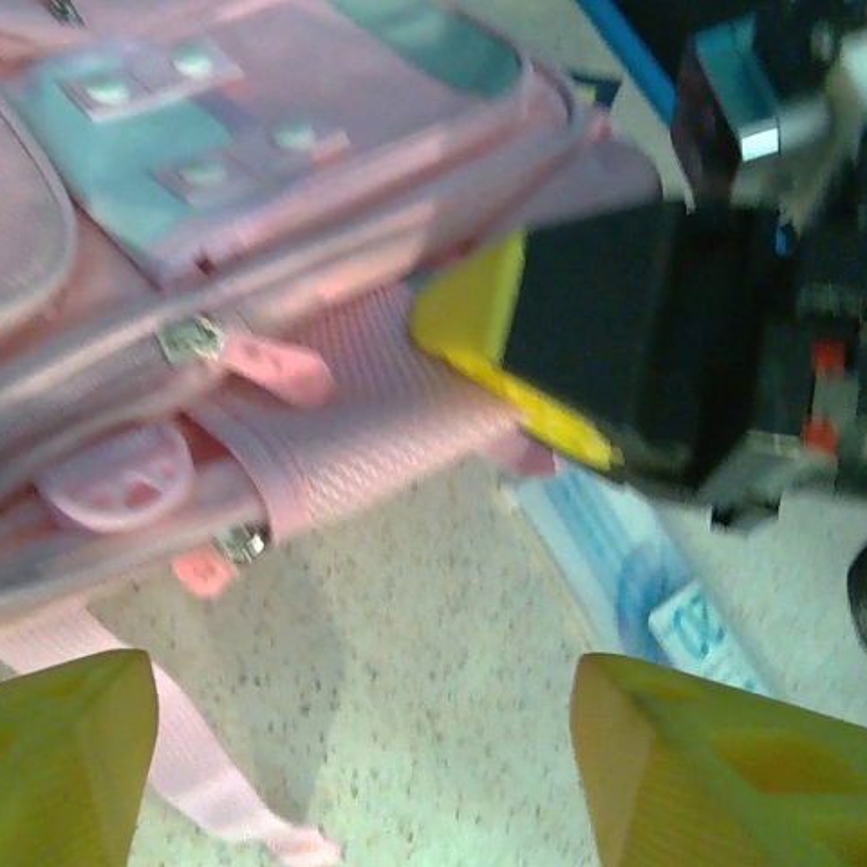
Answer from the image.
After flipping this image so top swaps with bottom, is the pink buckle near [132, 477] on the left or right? left
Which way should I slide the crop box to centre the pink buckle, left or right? left
